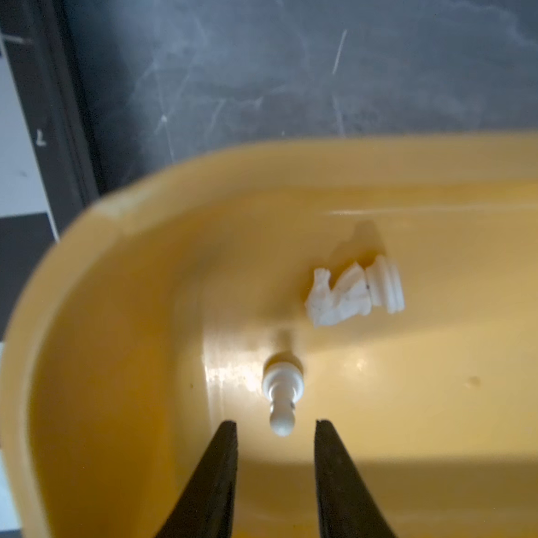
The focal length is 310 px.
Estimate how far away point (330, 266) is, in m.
0.107
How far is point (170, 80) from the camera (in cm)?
9.5
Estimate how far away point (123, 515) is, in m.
0.079
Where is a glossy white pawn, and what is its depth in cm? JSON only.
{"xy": [283, 378], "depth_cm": 11.3}
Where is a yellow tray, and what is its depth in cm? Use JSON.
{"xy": [526, 405], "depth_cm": 12.4}
